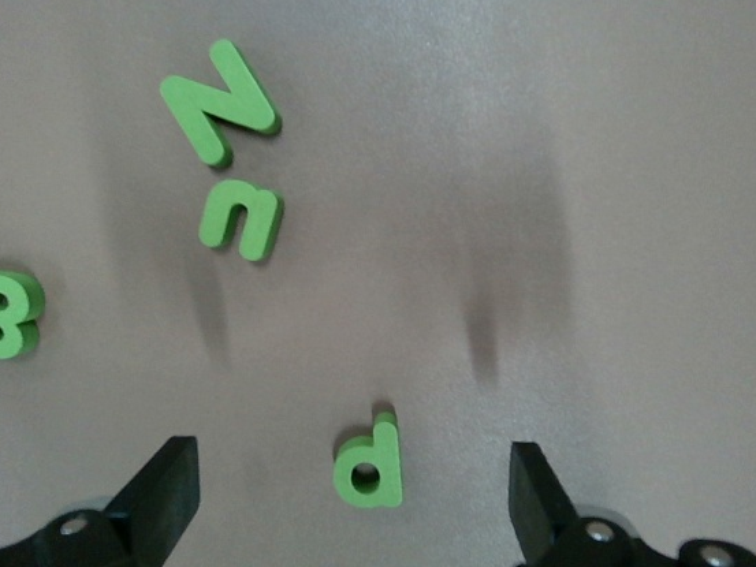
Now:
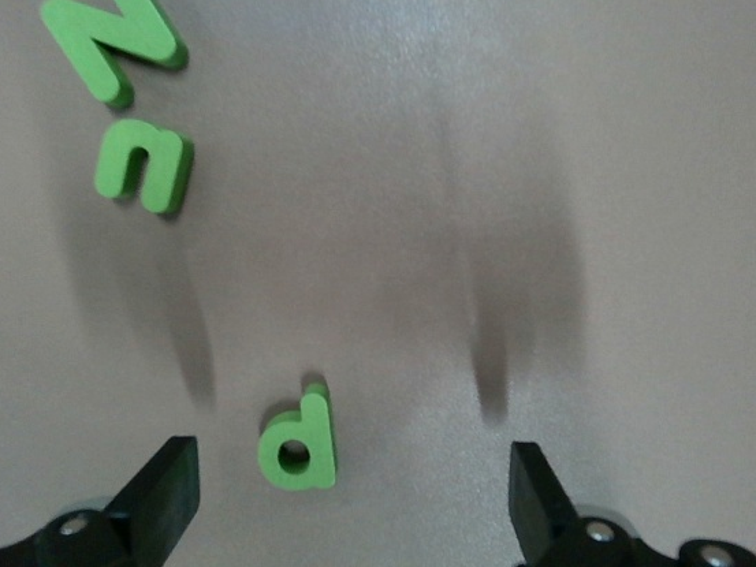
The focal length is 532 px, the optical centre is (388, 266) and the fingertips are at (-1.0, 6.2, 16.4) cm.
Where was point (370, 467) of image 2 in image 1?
[432, 487]
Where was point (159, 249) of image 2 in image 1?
[249, 290]
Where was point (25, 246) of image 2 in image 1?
[131, 287]
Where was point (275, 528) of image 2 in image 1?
[344, 542]
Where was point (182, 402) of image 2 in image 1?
[265, 427]
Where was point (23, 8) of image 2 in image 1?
[146, 85]
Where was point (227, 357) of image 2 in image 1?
[307, 387]
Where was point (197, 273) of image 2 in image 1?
[283, 313]
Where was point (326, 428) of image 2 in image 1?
[395, 452]
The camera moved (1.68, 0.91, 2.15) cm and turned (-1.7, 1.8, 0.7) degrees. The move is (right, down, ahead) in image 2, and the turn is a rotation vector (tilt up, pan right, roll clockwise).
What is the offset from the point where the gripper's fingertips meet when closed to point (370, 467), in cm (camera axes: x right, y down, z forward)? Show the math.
Match in image 1: (432, 487)
Lens distortion: small
Corrected for the turn = (432, 487) rotated by (1.7, -1.8, -0.7) degrees = (417, 468)
Disparity in x = 417 - 370 = 47 px
Pixels from centre = 417 - 388 = 29 px
Depth = (focal length * move right - pixels from centre * move ahead) / disparity = (532 * 1.68 - 29 * 2.15) / 47 = (893.76 - 62.35) / 47 = 831.41 / 47 = 17.7 cm
Right of the camera = (x - centre x) * depth / focal length = (370 - 388) * 17.7 / 532 = -0.6 cm
Down from the camera = (y - centre y) * depth / focal length = (467 - 266) * 17.7 / 532 = 6.7 cm
Offset = (right, down, depth) - fingertips = (-0.6, 6.7, 17.7) - (-1.0, 6.2, 16.4) = (0.4, 0.5, 1.3) cm
Is that point where the fingertips would close? maybe
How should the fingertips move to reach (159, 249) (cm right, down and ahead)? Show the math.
Match in image 1: (249, 290)
Lens distortion: small
Corrected for the turn = (249, 290) rotated by (1.7, -1.8, -0.7) degrees = (231, 276)
Disparity in x = 231 - 159 = 72 px
Pixels from centre = 231 - 388 = -157 px
Depth = (focal length * move right - pixels from centre * move ahead) / disparity = (532 * 1.68 - (-157) * 2.15) / 72 = (893.76 - (-337.55)) / 72 = 1231.31 / 72 = 17.1 cm
Right of the camera = (x - centre x) * depth / focal length = (159 - 388) * 17.1 / 532 = -7.4 cm
Down from the camera = (y - centre y) * depth / focal length = (249 - 266) * 17.1 / 532 = -0.5 cm
Offset = (right, down, depth) - fingertips = (-7.4, -0.5, 17.1) - (-1.0, 6.2, 16.4) = (-6.4, -6.7, 0.7) cm
Is that point where the fingertips would close? no
